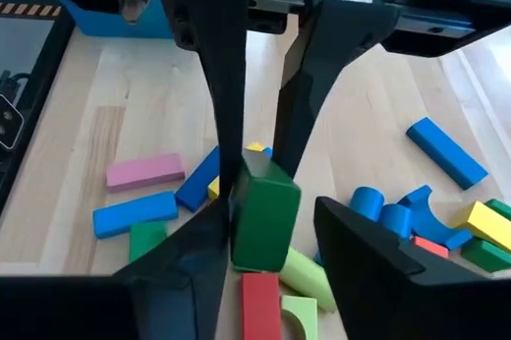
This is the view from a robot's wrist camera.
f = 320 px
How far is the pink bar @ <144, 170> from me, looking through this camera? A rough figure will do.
The distance between the lens and the pink bar @ <144, 170> is 13 in.
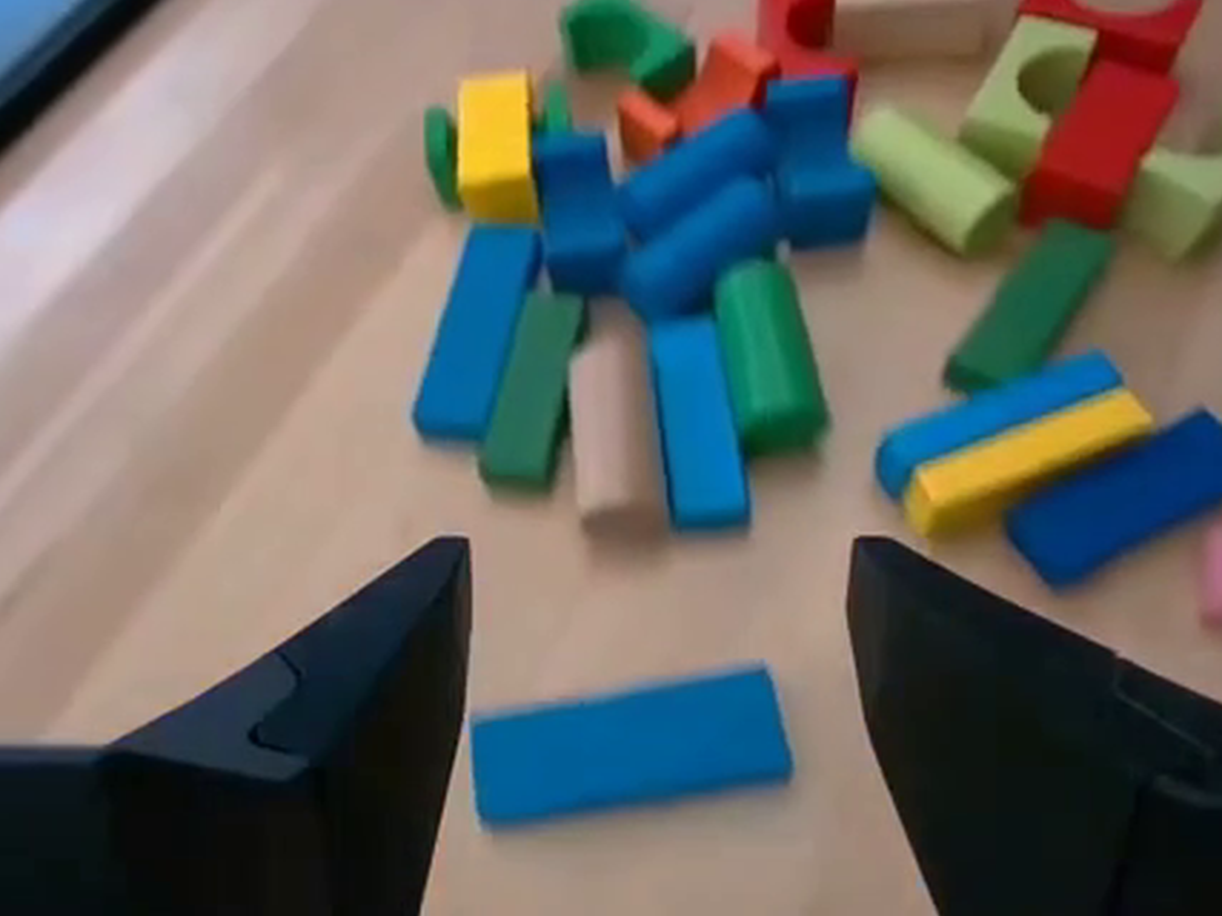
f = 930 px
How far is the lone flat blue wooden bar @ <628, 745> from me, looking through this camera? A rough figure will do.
The distance between the lens and the lone flat blue wooden bar @ <628, 745> is 10 in.
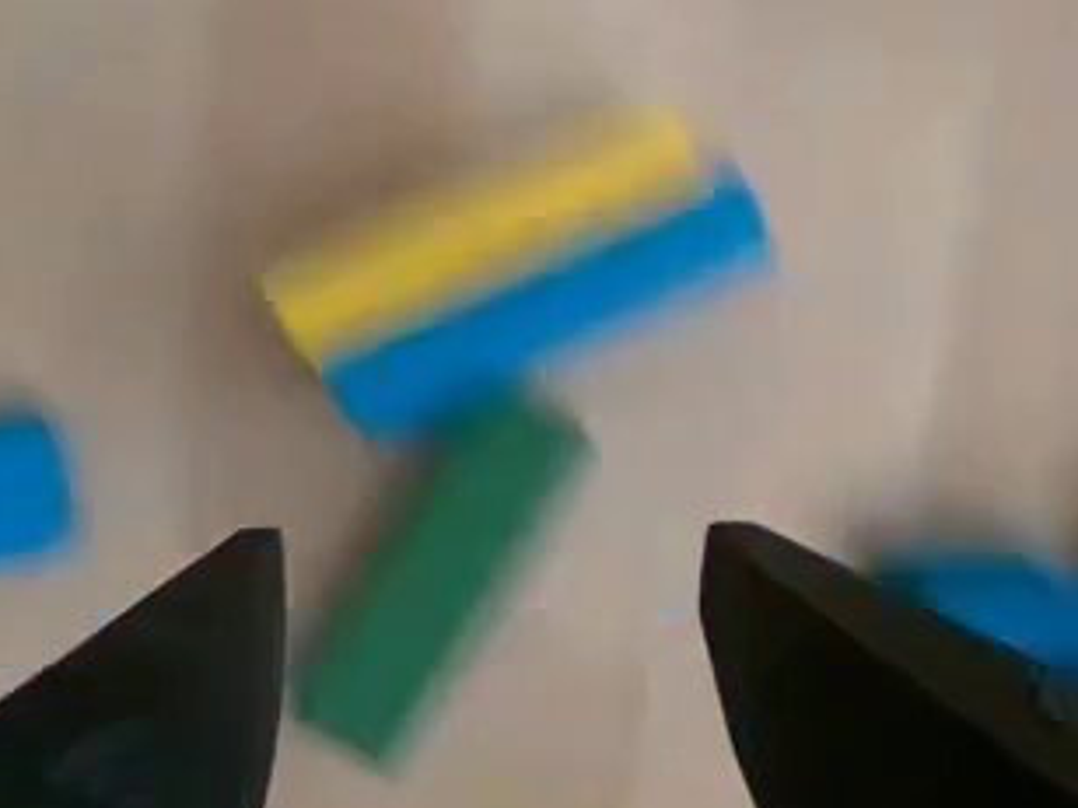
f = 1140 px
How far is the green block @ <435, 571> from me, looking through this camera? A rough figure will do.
The distance between the lens and the green block @ <435, 571> is 8 in.
